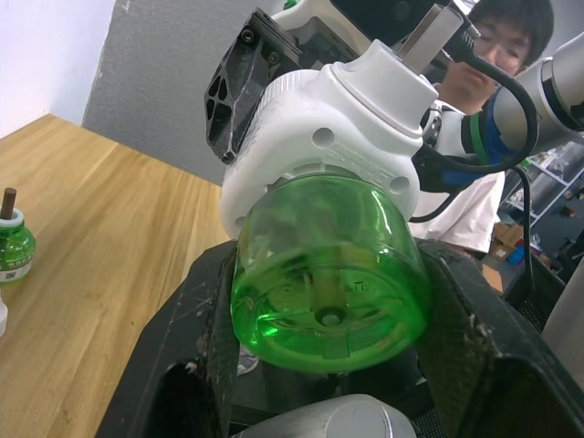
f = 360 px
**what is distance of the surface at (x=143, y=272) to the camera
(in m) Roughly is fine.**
0.34

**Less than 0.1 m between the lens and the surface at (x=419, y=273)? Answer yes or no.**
yes

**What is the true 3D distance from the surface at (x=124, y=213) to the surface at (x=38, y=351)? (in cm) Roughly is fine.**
19

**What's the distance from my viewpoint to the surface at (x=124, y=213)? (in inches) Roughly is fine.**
16

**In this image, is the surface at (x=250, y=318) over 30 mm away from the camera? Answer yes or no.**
yes

